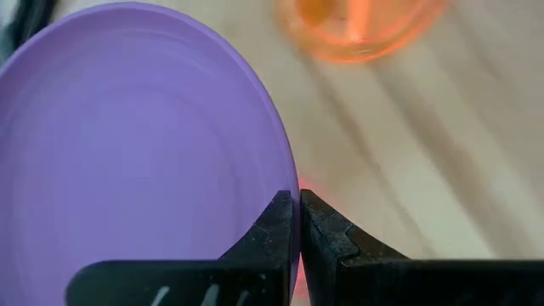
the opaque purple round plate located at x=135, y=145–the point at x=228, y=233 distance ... 6.7 cm
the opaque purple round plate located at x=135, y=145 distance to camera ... 14.5 cm
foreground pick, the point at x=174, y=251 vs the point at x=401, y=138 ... The point at x=174, y=251
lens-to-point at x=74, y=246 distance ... 15.3 cm
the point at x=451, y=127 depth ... 22.3 cm
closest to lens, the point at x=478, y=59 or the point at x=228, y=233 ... The point at x=228, y=233
